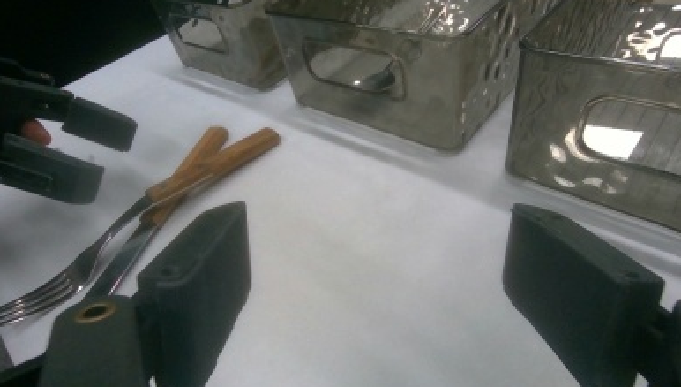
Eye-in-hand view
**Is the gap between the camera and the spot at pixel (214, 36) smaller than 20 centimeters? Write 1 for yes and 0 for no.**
0

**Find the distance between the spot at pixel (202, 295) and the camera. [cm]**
7 centimeters

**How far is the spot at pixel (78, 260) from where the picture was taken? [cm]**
23 centimeters

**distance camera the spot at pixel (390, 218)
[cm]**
22 centimeters

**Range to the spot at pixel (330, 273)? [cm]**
20 centimeters

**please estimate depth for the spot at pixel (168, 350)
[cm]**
7 centimeters

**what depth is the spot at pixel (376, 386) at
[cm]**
15 centimeters

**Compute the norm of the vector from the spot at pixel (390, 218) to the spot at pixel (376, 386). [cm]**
9 centimeters

